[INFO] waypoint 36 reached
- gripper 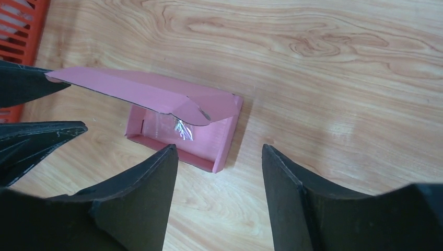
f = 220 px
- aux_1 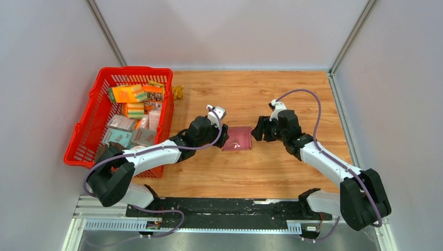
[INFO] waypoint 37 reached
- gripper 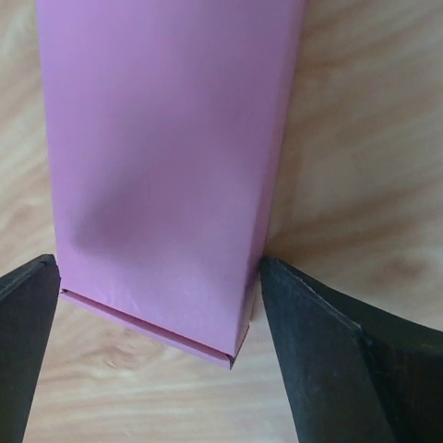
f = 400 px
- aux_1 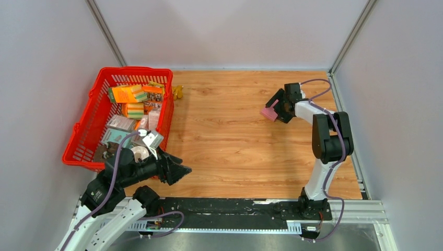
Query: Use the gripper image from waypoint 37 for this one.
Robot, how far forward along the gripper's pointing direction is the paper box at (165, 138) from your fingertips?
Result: 0.8 inches
